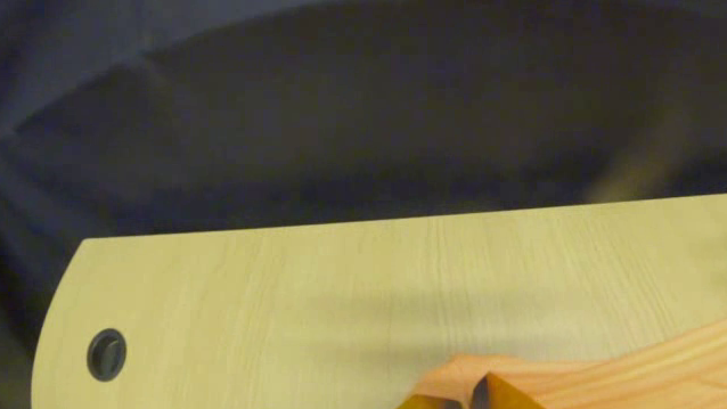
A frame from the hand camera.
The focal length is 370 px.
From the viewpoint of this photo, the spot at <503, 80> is 9.2 in away.
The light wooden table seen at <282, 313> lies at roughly 11.7 in from the camera.
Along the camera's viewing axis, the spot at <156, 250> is 15.4 in out.
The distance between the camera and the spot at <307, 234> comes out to 13.7 in.
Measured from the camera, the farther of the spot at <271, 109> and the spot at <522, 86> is the spot at <271, 109>.
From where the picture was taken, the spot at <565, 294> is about 9.5 in away.
